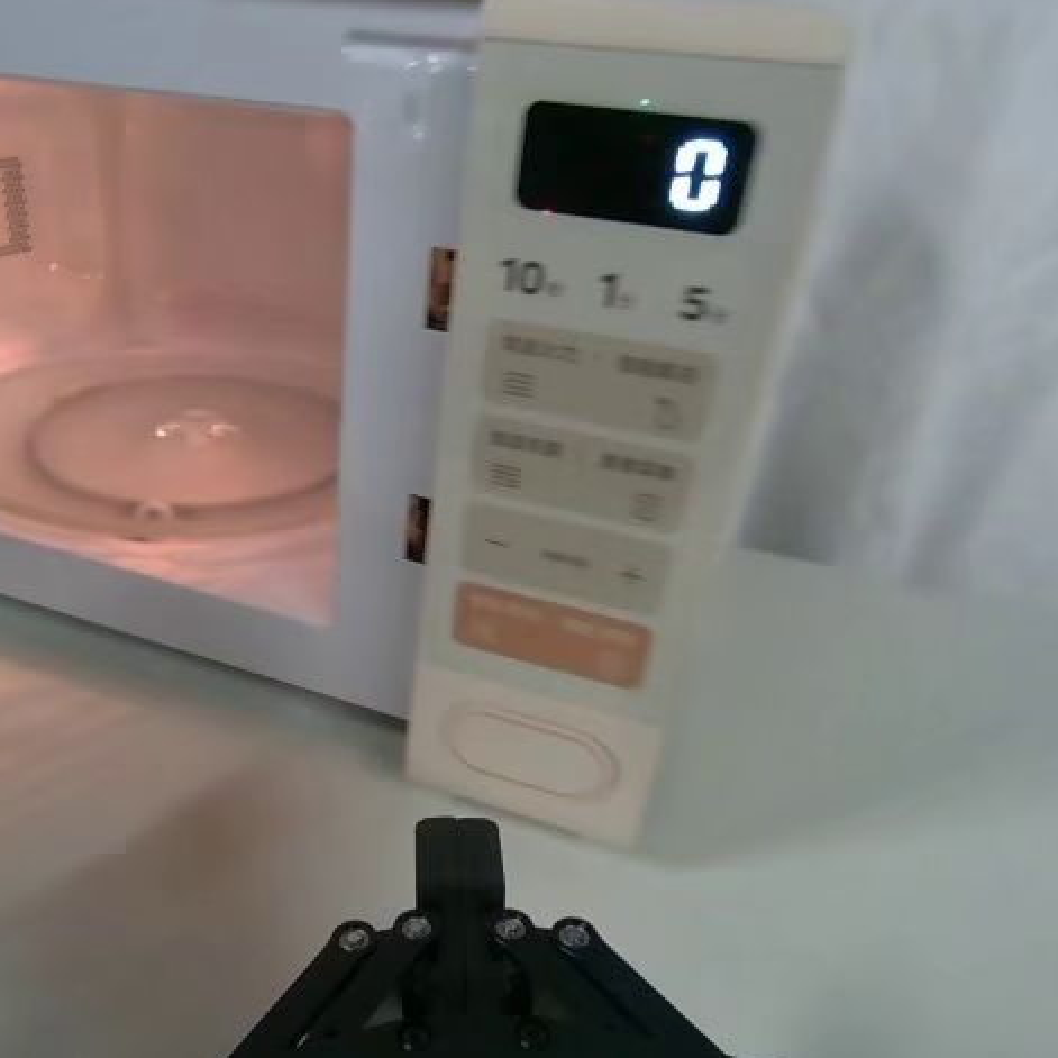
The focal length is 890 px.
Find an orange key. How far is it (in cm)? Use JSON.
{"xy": [551, 636], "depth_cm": 26.4}
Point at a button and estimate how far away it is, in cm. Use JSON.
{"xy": [531, 751], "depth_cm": 28.7}
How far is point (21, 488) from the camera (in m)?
0.40
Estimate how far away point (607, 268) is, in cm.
21.3
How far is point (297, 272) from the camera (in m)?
0.58
